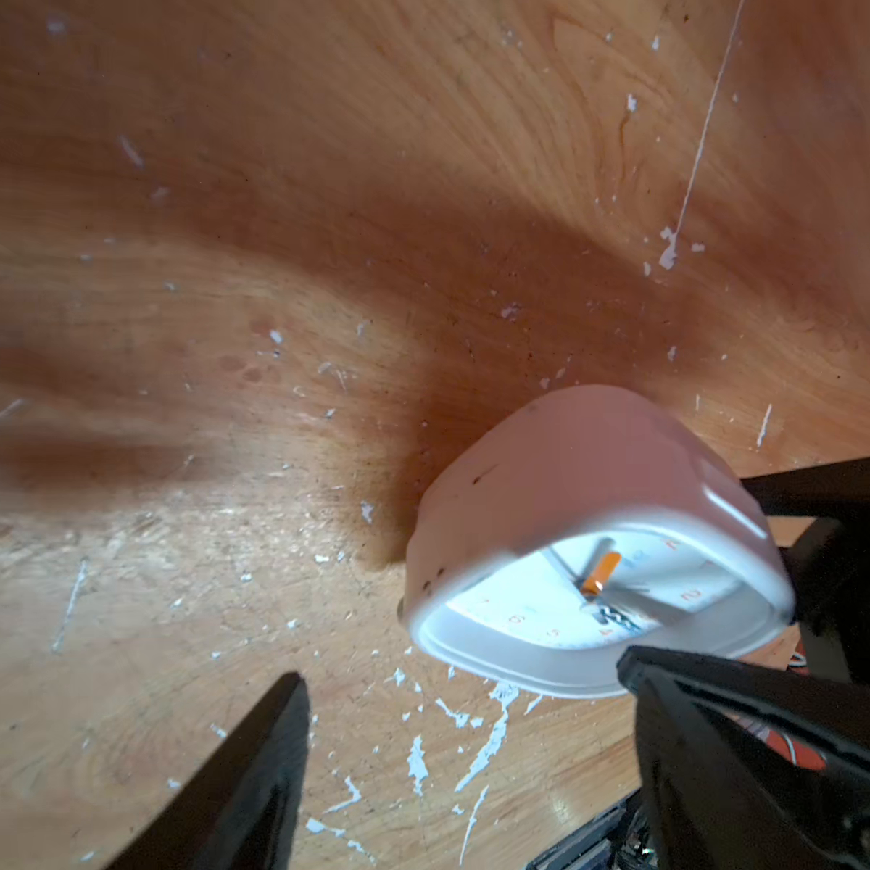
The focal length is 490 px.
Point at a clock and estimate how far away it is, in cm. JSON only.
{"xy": [544, 530], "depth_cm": 11.8}
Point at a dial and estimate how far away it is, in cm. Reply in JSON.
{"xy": [602, 587], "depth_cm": 17.3}
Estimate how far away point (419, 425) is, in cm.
14.8
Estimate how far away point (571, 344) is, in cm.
17.7
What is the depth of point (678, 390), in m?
0.234
